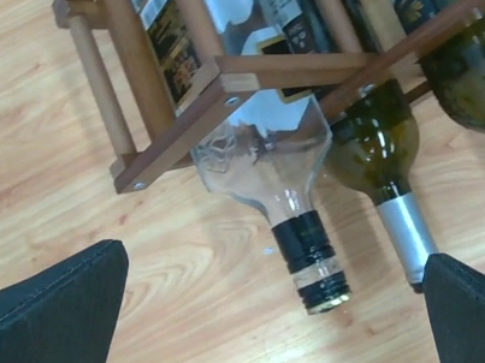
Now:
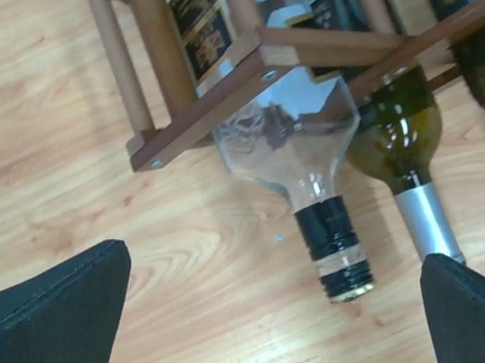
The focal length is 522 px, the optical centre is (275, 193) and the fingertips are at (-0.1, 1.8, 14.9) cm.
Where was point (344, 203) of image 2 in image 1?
[319, 217]
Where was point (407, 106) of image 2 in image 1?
[383, 120]
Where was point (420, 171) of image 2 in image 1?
[400, 181]
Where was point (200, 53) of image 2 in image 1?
[177, 78]
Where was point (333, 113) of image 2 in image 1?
[310, 130]
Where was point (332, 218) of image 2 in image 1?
[307, 232]
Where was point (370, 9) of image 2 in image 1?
[337, 30]
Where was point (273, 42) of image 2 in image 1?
[233, 70]
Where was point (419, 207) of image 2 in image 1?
[400, 217]
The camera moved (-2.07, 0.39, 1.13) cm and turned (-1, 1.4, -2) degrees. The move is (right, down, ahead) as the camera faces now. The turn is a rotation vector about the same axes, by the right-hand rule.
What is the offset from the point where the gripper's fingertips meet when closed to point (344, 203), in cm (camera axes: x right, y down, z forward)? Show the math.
Match in image 1: (319, 217)
Lens distortion: small
Corrected for the turn = (319, 217) rotated by (1, -1.4, 2) degrees = (305, 209)
Parallax in x = 305 - 344 = -39 px
Pixels from centre = 305 - 275 = 30 px
Depth = (focal length * move right - pixels from centre * move ahead) / parallax = (522 * (-2.07) - 30 * 1.13) / (-39) = (-1080.54 - 33.9) / (-39) = -1114.44 / (-39) = 28.6 cm
Right of the camera = (x - centre x) * depth / focal length = (344 - 275) * 28.6 / 522 = 3.8 cm
Down from the camera = (y - centre y) * depth / focal length = (203 - 193) * 28.6 / 522 = 0.5 cm
From the fingertips = (right, down, depth) - fingertips = (3.8, 0.5, 28.6) - (-0.1, 1.8, 14.9) = (3.9, -1.3, 13.7) cm
Between the fingers? no
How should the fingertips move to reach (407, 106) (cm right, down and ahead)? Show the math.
Match in image 1: (383, 120)
Lens distortion: small
Corrected for the turn = (383, 120) rotated by (1, -1.4, 2) degrees = (373, 115)
Parallax in x = 373 - 407 = -34 px
Pixels from centre = 373 - 275 = 98 px
Depth = (focal length * move right - pixels from centre * move ahead) / parallax = (522 * (-2.07) - 98 * 1.13) / (-34) = (-1080.54 - 110.74) / (-34) = -1191.28 / (-34) = 35.0 cm
Right of the camera = (x - centre x) * depth / focal length = (407 - 275) * 35.0 / 522 = 8.9 cm
Down from the camera = (y - centre y) * depth / focal length = (106 - 193) * 35.0 / 522 = -5.8 cm
From the fingertips = (right, down, depth) - fingertips = (8.9, -5.8, 35.0) - (-0.1, 1.8, 14.9) = (9.0, -7.6, 20.1) cm
Between the fingers? no
